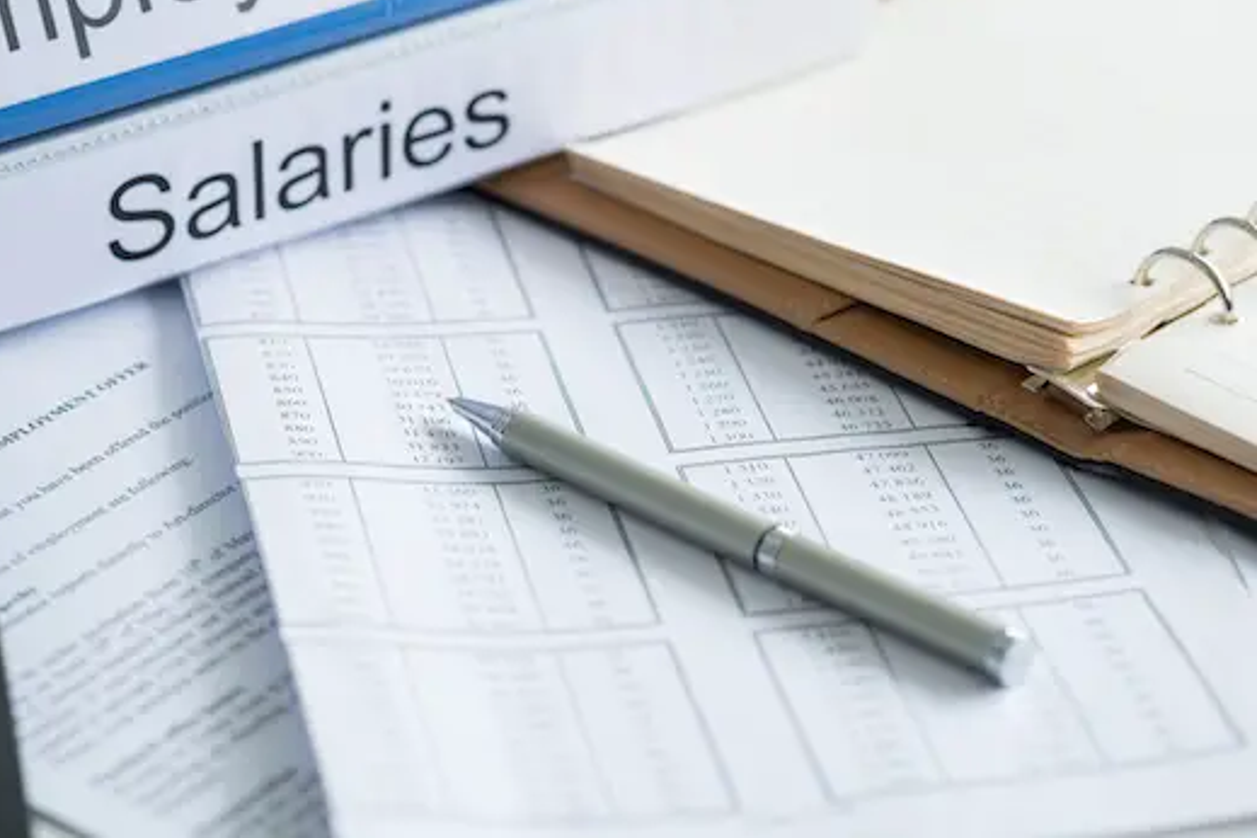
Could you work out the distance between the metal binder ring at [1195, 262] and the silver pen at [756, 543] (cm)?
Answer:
11.9 cm
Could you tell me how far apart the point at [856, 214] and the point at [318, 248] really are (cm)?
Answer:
12.5 cm
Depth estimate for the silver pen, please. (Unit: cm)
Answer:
58.9 cm
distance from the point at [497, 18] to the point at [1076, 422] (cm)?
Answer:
16.2 cm
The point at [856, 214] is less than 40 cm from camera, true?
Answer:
Nope
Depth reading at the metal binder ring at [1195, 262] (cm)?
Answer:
62.8 cm
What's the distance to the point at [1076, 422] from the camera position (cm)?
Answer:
62.5 cm
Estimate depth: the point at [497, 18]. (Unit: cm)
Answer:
67.8 cm
